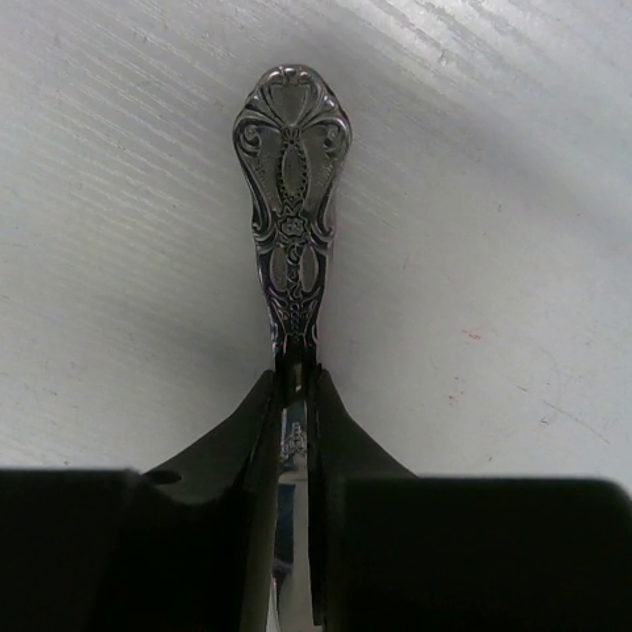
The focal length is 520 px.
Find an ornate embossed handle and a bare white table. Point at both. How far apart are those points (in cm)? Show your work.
Ornate embossed handle: at (292, 199), depth ≈ 11.9 cm
Bare white table: at (557, 199), depth ≈ 12.0 cm
Gap in the image plane ≈ 6.2 cm
Depth gap = 12.0 − 11.9 = 0.1 cm
Total distance = √(gap in the image plane² + depth gap²) = √(6.2² + 0.1²) = 6.2 cm
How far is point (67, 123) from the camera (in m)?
0.111
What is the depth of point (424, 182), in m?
0.118
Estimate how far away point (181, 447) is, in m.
0.156
